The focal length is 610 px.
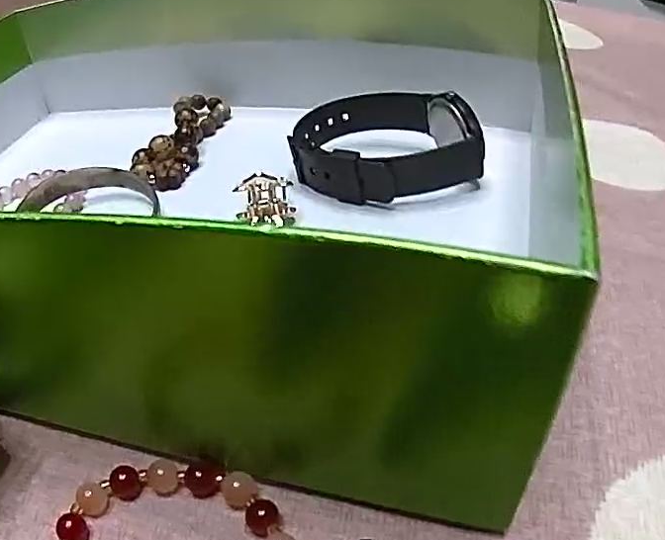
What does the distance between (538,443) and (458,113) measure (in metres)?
0.15

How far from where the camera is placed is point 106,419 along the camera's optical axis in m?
0.14

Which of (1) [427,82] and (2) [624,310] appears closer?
(2) [624,310]

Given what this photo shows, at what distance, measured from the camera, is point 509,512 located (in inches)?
4.65

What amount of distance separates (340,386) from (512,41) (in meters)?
0.20

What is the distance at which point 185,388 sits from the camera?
4.76 inches

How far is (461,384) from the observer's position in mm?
98

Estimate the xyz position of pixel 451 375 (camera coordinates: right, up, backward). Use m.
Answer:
(0.019, -0.017, -0.097)

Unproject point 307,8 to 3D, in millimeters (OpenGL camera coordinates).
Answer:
(-9, 121, -263)

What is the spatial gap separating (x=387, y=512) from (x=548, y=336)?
0.07 metres

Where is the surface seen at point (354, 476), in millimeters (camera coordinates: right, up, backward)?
(5, -43, -124)

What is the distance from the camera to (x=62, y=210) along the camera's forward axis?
0.774 feet

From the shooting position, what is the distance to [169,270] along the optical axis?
0.10 meters

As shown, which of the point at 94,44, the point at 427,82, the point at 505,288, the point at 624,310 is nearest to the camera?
the point at 505,288

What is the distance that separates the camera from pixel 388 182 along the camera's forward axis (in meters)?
0.22

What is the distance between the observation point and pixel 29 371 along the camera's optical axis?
0.14 m

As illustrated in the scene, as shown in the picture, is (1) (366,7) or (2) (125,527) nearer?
(2) (125,527)

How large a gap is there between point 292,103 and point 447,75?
77 millimetres

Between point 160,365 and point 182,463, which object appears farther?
point 182,463

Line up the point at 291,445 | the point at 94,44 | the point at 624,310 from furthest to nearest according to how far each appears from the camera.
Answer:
the point at 94,44, the point at 624,310, the point at 291,445

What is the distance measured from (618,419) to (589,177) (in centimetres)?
8.1

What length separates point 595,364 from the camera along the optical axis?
16.5 cm

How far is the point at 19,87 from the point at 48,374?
243 mm
